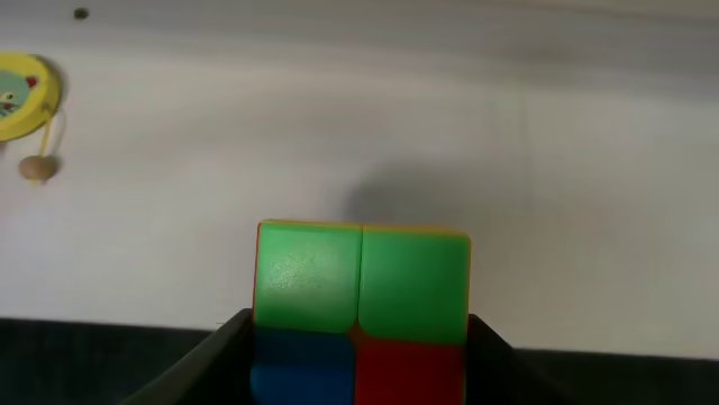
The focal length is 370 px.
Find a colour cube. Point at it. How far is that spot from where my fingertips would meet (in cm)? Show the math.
Where the fingertips would meet: at (358, 319), depth ≈ 9.9 cm
Colour cube: at (363, 285), depth ≈ 8.4 cm
Forward = object depth − fingertip depth = 8.4 − 9.9 = -1.5 cm
Right of the fingertips ≈ 0.1 cm
Down from the fingertips ≈ -1.3 cm
Straight-line distance = √(forward² + right² + down²) = √((-1.5)² + 0.1² + (-1.3)²) = 2.0 cm
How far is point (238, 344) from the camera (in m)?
0.078
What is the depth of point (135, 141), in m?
0.199
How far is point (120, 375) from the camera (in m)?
0.231
